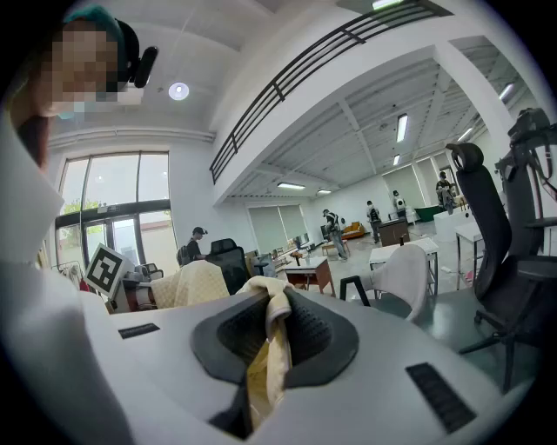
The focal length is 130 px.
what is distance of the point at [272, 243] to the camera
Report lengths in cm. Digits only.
482.9

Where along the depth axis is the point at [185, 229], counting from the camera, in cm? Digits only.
293.9

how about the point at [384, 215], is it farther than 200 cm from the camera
Yes

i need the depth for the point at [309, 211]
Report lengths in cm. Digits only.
672.6

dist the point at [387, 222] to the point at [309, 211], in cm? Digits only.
413.5

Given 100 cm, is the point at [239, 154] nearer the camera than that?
No

